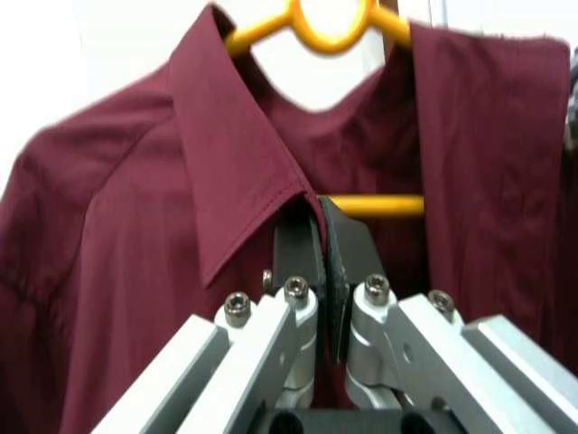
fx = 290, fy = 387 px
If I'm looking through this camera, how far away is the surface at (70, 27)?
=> It's about 51.0 centimetres away.
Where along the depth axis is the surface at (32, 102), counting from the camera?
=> Estimated at 49.5 centimetres.
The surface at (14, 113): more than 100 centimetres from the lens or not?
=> No.
